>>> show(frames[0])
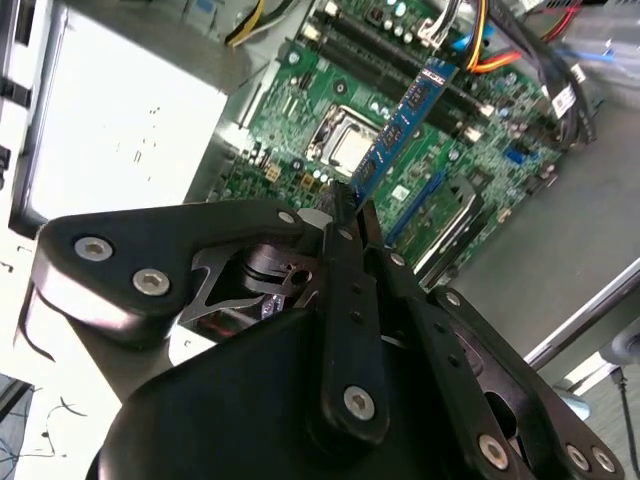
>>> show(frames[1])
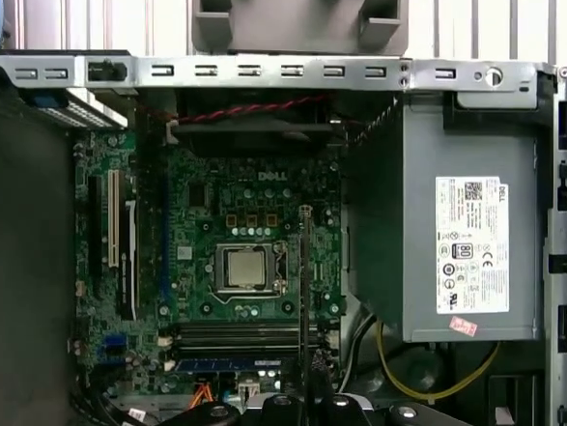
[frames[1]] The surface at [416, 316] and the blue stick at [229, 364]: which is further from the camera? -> The blue stick at [229, 364]
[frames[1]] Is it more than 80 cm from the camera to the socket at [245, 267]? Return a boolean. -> False
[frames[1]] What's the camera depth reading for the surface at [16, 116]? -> Approx. 27.5 cm
